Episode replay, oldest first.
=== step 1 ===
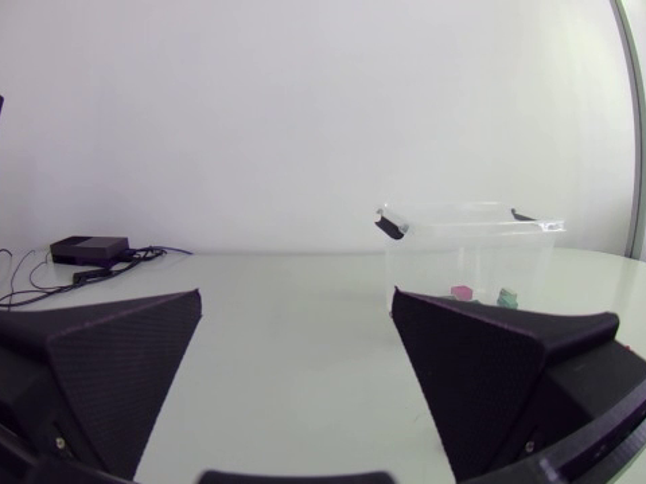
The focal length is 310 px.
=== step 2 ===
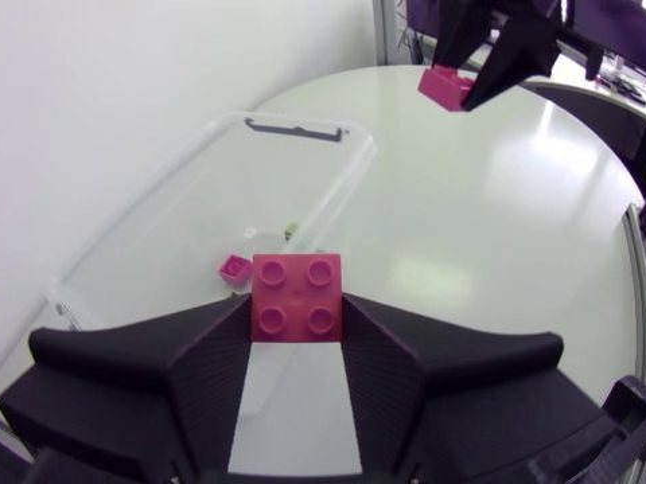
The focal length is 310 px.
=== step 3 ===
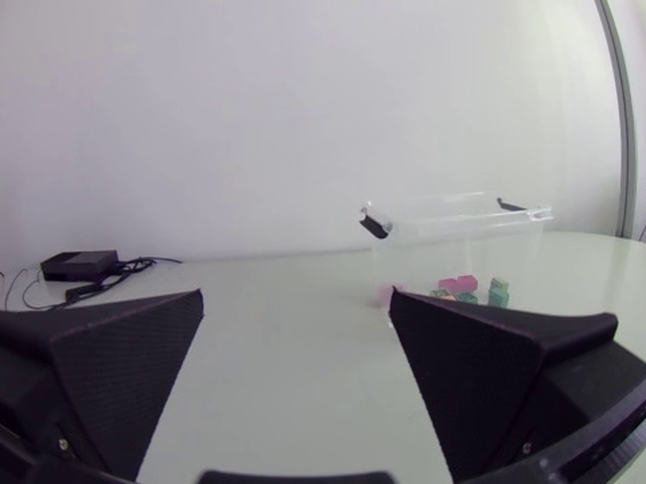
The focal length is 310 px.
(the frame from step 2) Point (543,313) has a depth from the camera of 30 cm.
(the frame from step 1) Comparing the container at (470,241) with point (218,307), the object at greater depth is point (218,307).
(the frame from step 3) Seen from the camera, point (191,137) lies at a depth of 72 cm.
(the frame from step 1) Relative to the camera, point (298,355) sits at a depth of 39 cm.
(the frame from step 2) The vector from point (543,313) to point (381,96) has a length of 61 cm.
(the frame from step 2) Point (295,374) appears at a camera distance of 30 cm.
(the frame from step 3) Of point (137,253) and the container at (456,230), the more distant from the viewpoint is point (137,253).
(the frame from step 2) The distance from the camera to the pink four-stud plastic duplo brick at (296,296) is 10 cm.
